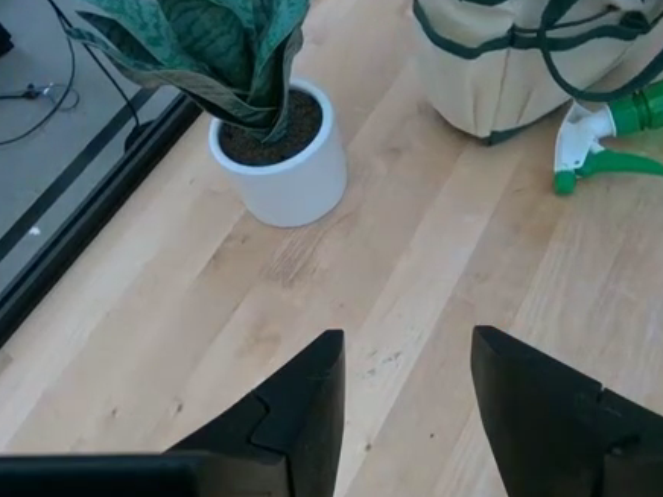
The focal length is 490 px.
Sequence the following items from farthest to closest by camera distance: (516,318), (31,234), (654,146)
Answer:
(31,234) → (654,146) → (516,318)

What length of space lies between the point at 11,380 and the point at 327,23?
1.446 ft

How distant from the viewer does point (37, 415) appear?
14.74 inches

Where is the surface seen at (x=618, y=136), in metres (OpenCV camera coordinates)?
(0.232, -0.091, 0.384)

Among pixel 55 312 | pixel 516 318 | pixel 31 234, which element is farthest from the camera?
pixel 31 234

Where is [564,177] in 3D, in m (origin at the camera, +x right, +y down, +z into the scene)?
(0.176, -0.054, 0.361)

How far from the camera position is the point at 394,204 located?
1.312 ft

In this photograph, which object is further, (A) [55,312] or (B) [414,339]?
(A) [55,312]

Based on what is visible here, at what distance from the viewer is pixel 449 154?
16.28 inches

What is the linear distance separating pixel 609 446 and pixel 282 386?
46 millimetres

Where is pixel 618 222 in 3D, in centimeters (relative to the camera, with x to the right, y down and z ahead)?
(21.2, -1.9, 35.2)

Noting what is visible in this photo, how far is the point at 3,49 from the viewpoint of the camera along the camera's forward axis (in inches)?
85.46

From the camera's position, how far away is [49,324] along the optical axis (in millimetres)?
412

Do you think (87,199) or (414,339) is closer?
(414,339)

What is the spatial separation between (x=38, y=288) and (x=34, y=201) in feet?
4.954

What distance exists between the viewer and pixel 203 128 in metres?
0.482

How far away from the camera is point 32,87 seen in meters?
2.009

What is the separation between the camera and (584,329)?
32.0 centimetres

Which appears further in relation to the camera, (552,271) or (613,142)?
(613,142)

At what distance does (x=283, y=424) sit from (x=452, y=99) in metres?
0.346

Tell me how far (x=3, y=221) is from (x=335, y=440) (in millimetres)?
1952

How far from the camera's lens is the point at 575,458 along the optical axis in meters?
0.062
